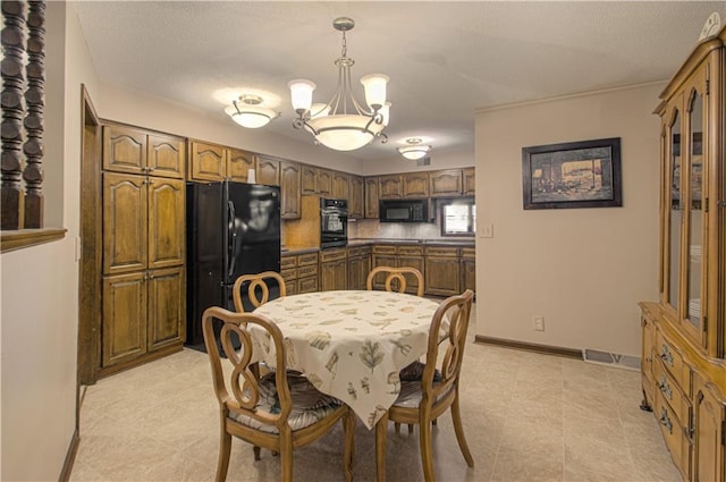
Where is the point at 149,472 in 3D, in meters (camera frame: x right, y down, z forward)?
(-1.07, 1.15, 1.88)

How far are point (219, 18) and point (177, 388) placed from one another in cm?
253

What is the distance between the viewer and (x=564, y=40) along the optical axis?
7.85 feet

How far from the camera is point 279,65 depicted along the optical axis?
2734 mm

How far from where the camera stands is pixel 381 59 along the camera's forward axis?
2633 mm

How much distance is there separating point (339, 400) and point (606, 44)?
273cm

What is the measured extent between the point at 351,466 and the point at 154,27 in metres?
2.64

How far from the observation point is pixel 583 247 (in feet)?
11.1

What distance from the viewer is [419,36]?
2.33 m

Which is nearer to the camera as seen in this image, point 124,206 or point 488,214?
point 124,206

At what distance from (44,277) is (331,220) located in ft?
13.7

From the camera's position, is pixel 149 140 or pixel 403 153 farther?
pixel 403 153

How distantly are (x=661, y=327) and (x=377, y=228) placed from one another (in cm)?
539

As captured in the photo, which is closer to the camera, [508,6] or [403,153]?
[508,6]

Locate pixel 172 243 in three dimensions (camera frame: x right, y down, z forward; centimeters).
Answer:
(-178, 2, 354)

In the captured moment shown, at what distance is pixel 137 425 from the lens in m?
2.30

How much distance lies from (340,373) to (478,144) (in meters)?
2.99

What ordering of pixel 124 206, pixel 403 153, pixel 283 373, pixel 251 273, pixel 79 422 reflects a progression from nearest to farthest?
pixel 283 373, pixel 79 422, pixel 124 206, pixel 251 273, pixel 403 153

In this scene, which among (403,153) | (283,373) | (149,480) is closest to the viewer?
(283,373)

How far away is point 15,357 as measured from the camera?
115 centimetres

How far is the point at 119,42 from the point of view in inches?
94.7

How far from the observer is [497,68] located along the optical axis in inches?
111

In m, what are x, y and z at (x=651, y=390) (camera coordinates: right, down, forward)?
(1.73, 0.90, 2.26)
